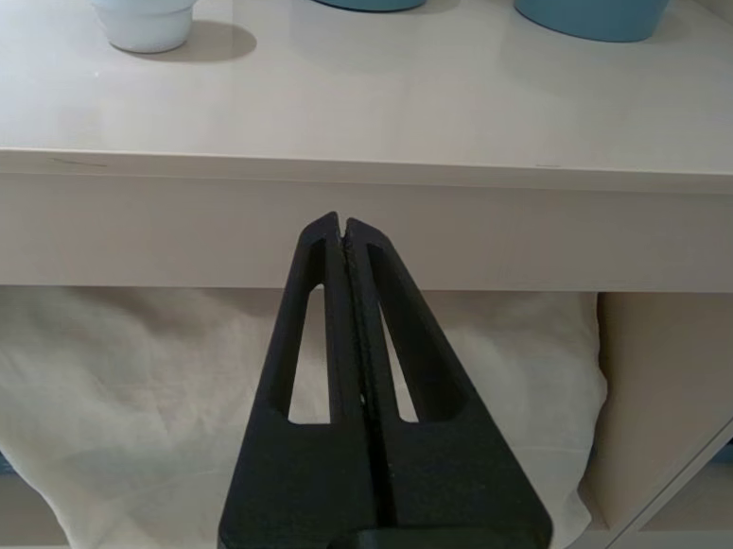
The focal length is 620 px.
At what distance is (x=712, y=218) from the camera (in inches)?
15.94

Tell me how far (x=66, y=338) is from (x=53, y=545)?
223mm

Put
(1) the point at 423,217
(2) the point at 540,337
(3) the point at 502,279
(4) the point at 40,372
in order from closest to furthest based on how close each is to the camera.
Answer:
(1) the point at 423,217, (3) the point at 502,279, (4) the point at 40,372, (2) the point at 540,337

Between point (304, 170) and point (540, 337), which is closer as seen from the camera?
point (304, 170)

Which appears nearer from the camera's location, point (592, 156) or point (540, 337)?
point (592, 156)

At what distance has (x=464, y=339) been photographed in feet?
2.090

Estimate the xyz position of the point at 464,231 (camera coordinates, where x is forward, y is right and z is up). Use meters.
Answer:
(0.382, 0.058, 0.026)

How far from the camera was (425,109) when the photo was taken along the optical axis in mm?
387

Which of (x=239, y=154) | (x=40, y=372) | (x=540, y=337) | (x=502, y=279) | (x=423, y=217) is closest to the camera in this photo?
(x=239, y=154)

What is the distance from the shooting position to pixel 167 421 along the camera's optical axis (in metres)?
0.621

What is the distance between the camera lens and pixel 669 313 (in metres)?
0.655

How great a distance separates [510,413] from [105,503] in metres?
0.440

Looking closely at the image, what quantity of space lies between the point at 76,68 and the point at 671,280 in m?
0.416

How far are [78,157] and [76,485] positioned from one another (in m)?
0.442

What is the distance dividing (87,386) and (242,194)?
0.372 meters

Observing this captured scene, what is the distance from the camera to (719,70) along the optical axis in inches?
19.50

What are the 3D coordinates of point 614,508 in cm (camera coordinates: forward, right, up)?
(73.9, 27.7, -26.4)

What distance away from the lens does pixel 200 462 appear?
65.4cm

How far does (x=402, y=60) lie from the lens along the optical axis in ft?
1.431

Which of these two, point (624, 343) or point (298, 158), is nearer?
point (298, 158)

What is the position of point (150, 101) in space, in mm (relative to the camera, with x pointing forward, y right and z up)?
(350, -127, 102)

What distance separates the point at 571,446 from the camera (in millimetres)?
726

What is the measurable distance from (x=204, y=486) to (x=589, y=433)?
0.433m
